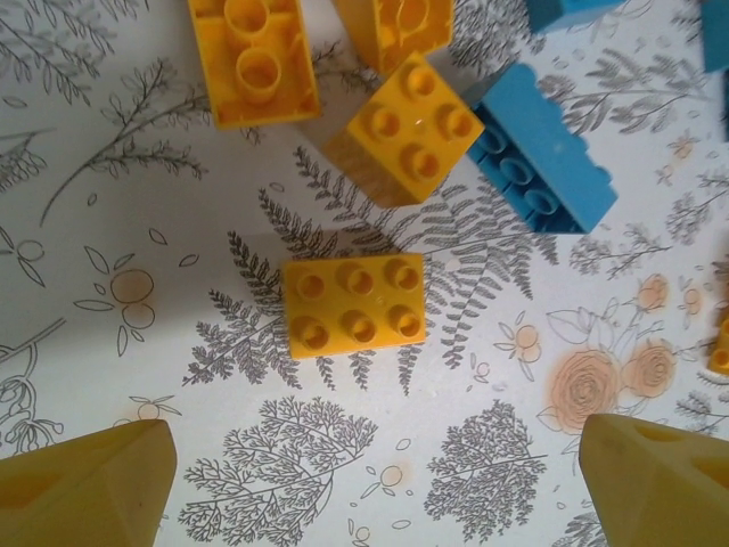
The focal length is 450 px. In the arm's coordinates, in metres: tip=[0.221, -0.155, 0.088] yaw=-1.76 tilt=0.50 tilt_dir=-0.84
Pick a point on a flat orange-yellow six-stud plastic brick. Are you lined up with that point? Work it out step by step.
Flat orange-yellow six-stud plastic brick: pixel (354, 304)
Going straight down, the gripper lands at: (311, 356)
Offset right in the image: about 0.012 m
Offset up in the image: about 0.021 m
Image right, in the arm's axes = (cos(yaw), sin(yaw)) = (cos(-1.76), sin(-1.76)) = (-0.188, -0.982)
Image up, in the arm's axes = (-sin(yaw), cos(yaw)) = (0.982, -0.188)
Move = offset right * image right + offset up * image up = 0.012 * (-0.188, -0.982) + 0.021 * (0.982, -0.188) = (0.018, -0.016) m
Goal = tip + move = (0.221, -0.155) + (0.018, -0.016) = (0.239, -0.171) m
Length of the move = sqrt(0.018^2 + (-0.016)^2) = 0.024 m
Lined up (within 0.02 m)? 0.024 >= 0.02, so no
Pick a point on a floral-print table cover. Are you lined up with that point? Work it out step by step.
Floral-print table cover: pixel (137, 342)
Going straight down, the gripper lands at: (311, 356)
Offset right in the image: about -0.058 m
Offset up in the image: about 0.009 m
Image right, in the arm's axes = (cos(yaw), sin(yaw)) = (cos(-1.76), sin(-1.76)) = (-0.188, -0.982)
Image up, in the arm's axes = (-sin(yaw), cos(yaw)) = (0.982, -0.188)
Move = offset right * image right + offset up * image up = -0.058 * (-0.188, -0.982) + 0.009 * (0.982, -0.188) = (0.020, 0.055) m
Goal = tip + move = (0.221, -0.155) + (0.020, 0.055) = (0.241, -0.100) m
Length of the move = sqrt(0.020^2 + 0.055^2) = 0.059 m
Lined up (within 0.02 m)? 0.059 >= 0.02, so no
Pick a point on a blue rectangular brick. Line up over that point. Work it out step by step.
Blue rectangular brick: pixel (541, 148)
Going straight down, the gripper lands at: (311, 356)
Offset right in the image: about 0.074 m
Offset up in the image: about 0.072 m
Image right, in the arm's axes = (cos(yaw), sin(yaw)) = (cos(-1.76), sin(-1.76)) = (-0.188, -0.982)
Image up, in the arm's axes = (-sin(yaw), cos(yaw)) = (0.982, -0.188)
Move = offset right * image right + offset up * image up = 0.074 * (-0.188, -0.982) + 0.072 * (0.982, -0.188) = (0.057, -0.086) m
Goal = tip + move = (0.221, -0.155) + (0.057, -0.086) = (0.278, -0.241) m
Length of the move = sqrt(0.057^2 + (-0.086)^2) = 0.103 m
Already lined up (within 0.02 m)? 0.103 >= 0.02, so no
